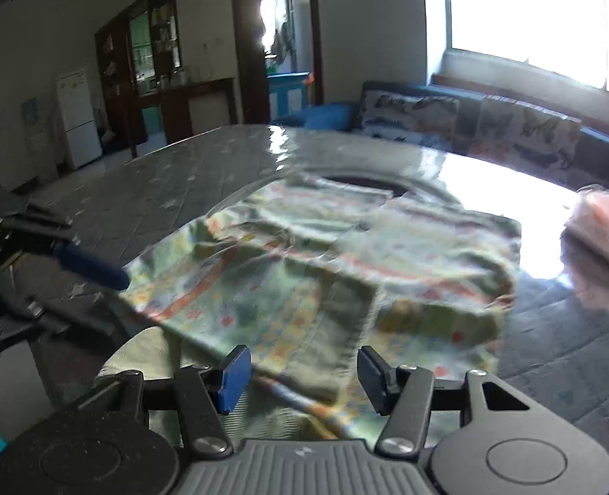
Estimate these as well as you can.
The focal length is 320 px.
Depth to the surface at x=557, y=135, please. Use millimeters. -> 1242 millimeters or so.
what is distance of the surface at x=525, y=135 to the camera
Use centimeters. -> I'd say 134.7 centimeters.
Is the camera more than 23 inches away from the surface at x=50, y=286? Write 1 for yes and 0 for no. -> 0
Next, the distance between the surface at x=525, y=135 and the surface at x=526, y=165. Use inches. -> Just about 6.9 inches.
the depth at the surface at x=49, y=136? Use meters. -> 3.417 meters.
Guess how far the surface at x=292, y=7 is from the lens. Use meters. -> 3.479 meters or so.
